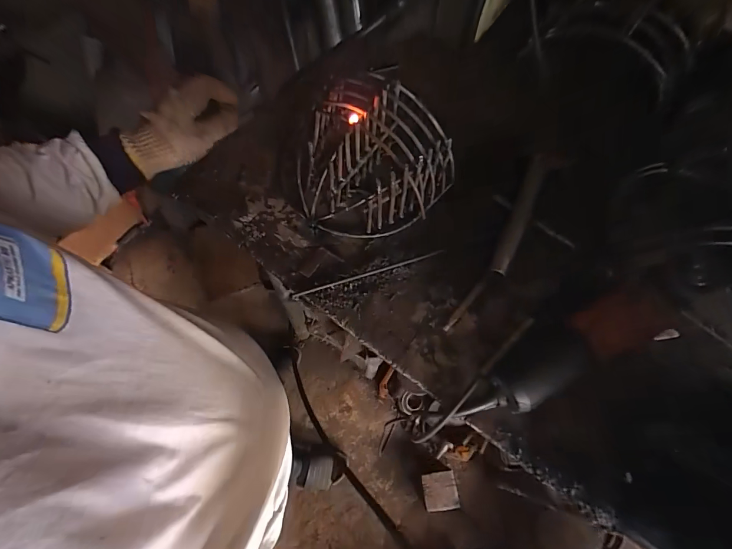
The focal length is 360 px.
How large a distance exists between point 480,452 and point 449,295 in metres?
0.871

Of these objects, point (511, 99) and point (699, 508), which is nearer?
point (699, 508)

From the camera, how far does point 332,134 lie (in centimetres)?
53.0

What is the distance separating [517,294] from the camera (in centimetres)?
46.5

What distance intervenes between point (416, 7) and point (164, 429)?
1.910ft

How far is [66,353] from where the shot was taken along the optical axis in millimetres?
213

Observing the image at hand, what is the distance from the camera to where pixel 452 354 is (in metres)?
0.438

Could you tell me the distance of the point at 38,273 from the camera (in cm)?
21.3

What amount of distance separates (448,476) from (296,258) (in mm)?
936

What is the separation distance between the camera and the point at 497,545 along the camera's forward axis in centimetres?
105.1

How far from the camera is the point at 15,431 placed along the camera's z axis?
170 mm

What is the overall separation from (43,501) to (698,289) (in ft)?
1.799

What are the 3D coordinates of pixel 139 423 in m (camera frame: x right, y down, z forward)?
(-0.144, 0.095, 0.228)

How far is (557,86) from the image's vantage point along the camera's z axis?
0.702 meters

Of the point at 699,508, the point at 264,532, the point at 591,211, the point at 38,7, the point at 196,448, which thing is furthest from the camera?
the point at 38,7

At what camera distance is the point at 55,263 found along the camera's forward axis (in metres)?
0.228

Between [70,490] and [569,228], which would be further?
[569,228]

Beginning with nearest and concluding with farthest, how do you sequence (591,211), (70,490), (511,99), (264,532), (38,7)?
(70,490)
(264,532)
(591,211)
(511,99)
(38,7)

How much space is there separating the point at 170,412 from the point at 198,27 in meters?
1.042

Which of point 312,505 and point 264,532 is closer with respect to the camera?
point 264,532

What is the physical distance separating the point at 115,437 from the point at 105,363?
0.156ft

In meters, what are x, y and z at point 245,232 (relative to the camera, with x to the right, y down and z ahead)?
(-0.161, -0.056, 0.476)

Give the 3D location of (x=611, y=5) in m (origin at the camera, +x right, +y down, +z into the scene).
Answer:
(0.364, -0.399, 0.529)
